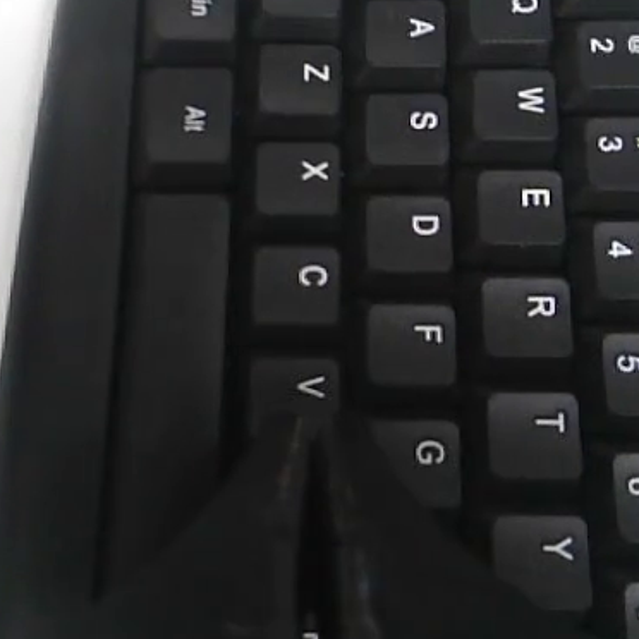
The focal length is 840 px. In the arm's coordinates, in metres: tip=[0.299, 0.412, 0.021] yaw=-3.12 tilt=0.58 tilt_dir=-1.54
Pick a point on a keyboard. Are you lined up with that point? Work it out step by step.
Keyboard: pixel (478, 179)
Where the gripper would land: (311, 517)
Error right in the picture: about 0.028 m
Error up in the picture: about 0.057 m
Picture right, in the arm's axes = (cos(yaw), sin(yaw)) = (cos(-3.12), sin(-3.12)) = (-1.000, -0.022)
Picture up, in the arm's axes = (-sin(yaw), cos(yaw)) = (0.022, -1.000)
Move = error right * picture right + error up * picture up = 0.028 * (-1.000, -0.022) + 0.057 * (0.022, -1.000) = (-0.027, -0.058) m
Goal = tip + move = (0.299, 0.412) + (-0.027, -0.058) = (0.272, 0.354) m
Length of the move = sqrt((-0.027)^2 + (-0.058)^2) = 0.064 m
Lined up (within 0.02 m)? 0.064 >= 0.02, so no
